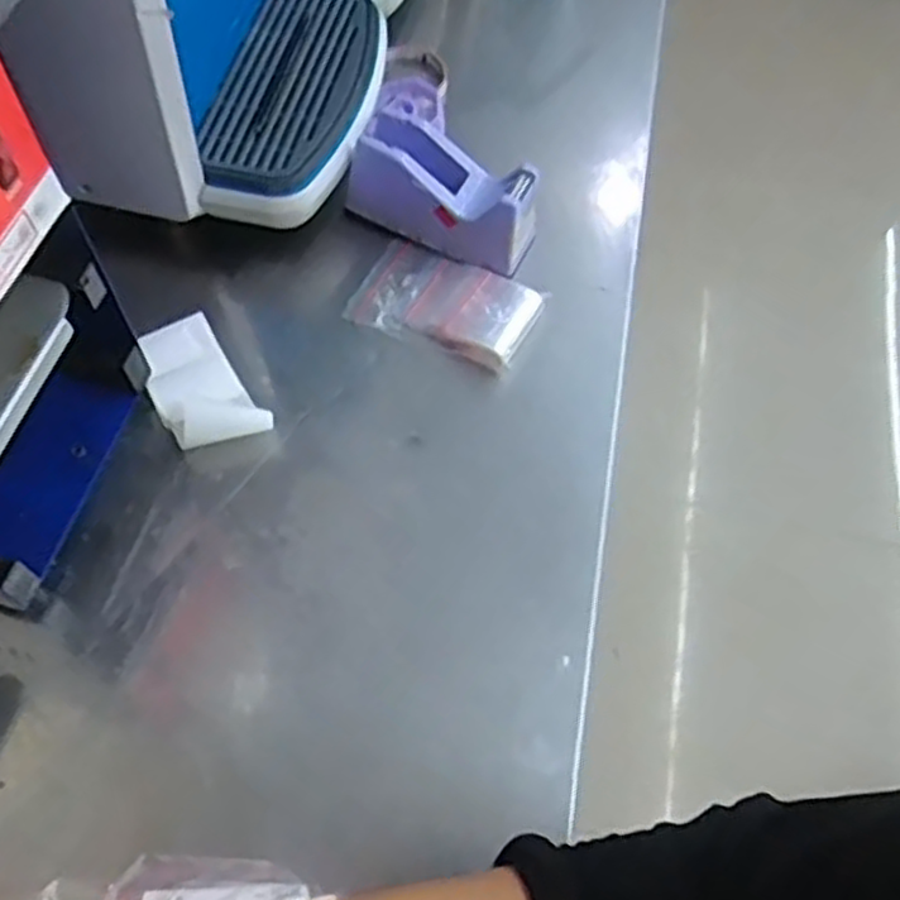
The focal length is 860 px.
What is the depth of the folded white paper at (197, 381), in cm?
67.4
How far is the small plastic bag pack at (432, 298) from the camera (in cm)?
71.8
